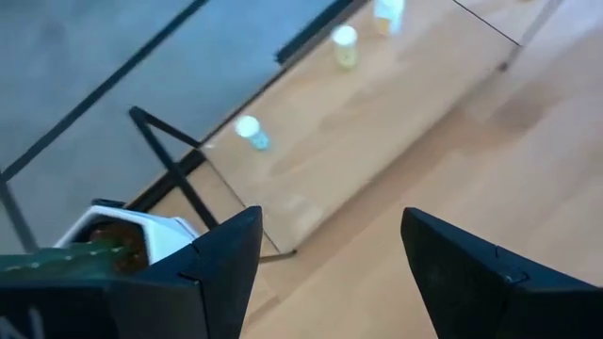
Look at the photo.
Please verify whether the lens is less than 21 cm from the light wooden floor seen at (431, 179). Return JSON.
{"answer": false}
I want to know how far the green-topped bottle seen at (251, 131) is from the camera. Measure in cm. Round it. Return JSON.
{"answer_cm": 37}
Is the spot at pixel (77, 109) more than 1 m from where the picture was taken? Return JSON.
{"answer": true}
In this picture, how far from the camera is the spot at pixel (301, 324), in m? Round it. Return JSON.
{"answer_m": 0.40}
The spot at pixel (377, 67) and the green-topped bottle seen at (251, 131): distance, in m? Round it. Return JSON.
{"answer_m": 0.20}
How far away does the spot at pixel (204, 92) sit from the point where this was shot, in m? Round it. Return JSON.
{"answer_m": 1.52}
